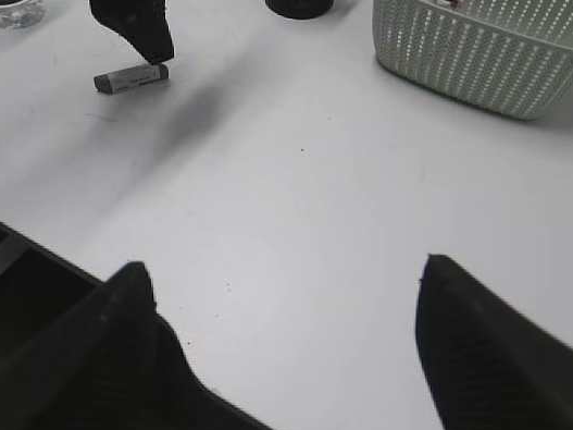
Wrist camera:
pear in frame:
No.
point (x=127, y=100) observed depth (centimeters):
47
basket pixel:
(x=499, y=34)
